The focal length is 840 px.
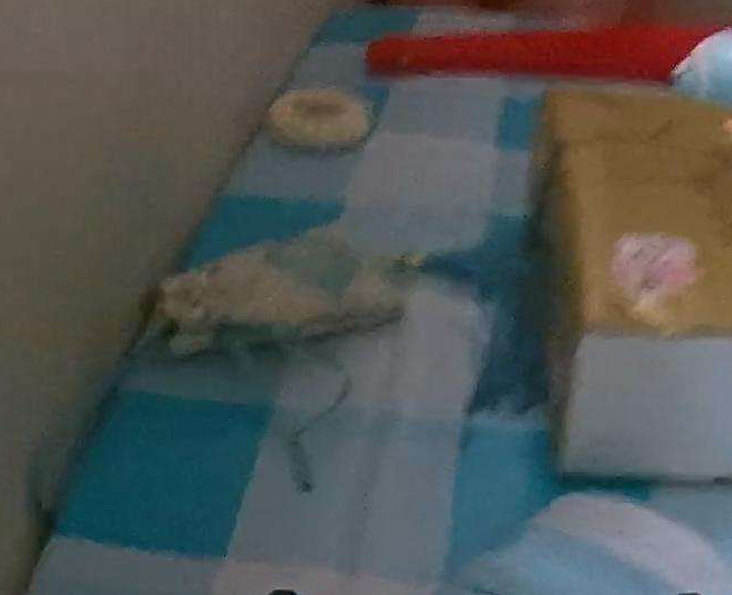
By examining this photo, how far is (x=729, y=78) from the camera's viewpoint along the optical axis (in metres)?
0.376

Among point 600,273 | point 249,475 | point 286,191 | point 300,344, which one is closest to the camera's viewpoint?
point 600,273

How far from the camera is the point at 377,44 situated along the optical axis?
0.431 m

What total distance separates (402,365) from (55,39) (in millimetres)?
138

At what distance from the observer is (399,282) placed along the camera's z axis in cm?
28.2

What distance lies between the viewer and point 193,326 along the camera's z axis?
246 mm

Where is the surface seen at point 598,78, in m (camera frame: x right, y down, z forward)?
(0.120, -0.119, 0.425)

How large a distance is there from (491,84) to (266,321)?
8.74 inches

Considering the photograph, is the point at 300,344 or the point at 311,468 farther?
the point at 300,344

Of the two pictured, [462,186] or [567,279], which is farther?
[462,186]

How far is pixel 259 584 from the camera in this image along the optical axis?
19.3 centimetres

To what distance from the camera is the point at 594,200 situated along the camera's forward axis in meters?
0.217

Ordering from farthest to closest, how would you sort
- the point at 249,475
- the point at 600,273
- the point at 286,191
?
the point at 286,191
the point at 249,475
the point at 600,273

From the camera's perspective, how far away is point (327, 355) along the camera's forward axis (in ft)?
0.842

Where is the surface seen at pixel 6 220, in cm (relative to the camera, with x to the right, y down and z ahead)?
(-8.6, -2.0, 18.6)

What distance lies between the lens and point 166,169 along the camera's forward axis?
0.283 metres

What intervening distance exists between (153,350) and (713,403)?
0.553 feet

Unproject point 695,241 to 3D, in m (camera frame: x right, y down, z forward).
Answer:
(0.083, -0.016, 0.201)

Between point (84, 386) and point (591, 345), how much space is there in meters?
0.144

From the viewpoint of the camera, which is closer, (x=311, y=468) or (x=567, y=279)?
(x=567, y=279)

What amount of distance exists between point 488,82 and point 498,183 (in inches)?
4.04

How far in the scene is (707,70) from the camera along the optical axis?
1.254 ft

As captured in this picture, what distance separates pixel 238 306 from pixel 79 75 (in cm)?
8.3
